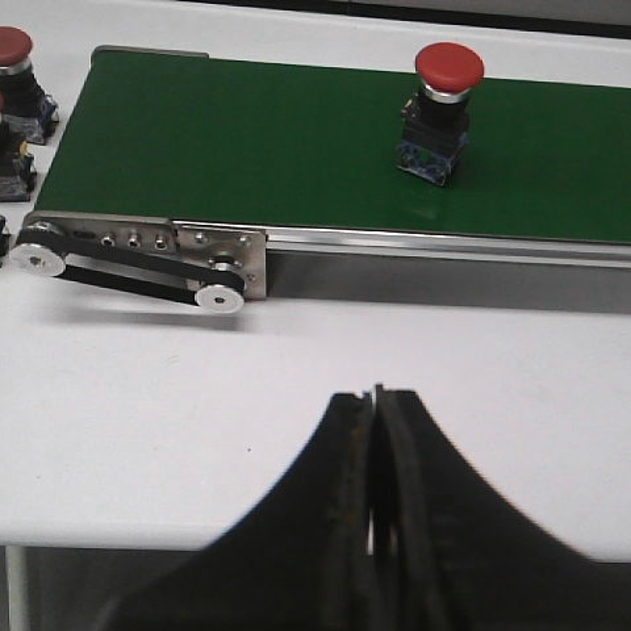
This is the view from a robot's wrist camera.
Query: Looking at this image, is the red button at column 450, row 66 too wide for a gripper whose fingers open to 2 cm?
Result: yes
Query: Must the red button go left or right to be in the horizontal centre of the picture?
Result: left
